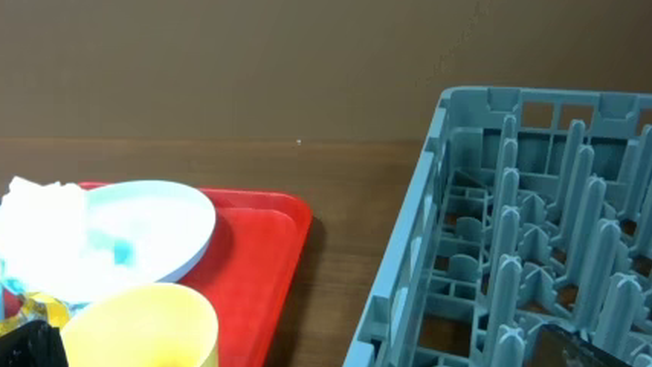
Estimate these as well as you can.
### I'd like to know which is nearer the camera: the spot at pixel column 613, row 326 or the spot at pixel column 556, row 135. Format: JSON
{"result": "spot at pixel column 613, row 326"}

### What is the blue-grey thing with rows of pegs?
It is a plastic dish rack.

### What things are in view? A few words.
Red tray, white bowl or plate, crumpled white item, yellow cup, blue-grey rack

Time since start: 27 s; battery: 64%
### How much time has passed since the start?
27 s

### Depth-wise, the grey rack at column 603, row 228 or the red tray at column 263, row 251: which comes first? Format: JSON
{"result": "grey rack"}

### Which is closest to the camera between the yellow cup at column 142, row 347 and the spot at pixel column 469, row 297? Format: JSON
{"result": "yellow cup at column 142, row 347"}

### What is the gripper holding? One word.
Nothing

